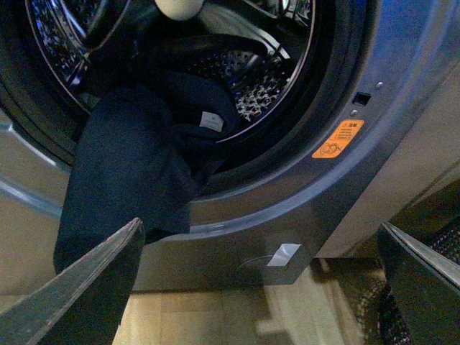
**Is the clothes near <121, 165> at a distance of less than 10 centimetres from the tips of the gripper fingers? Reply YES or NO.**
NO

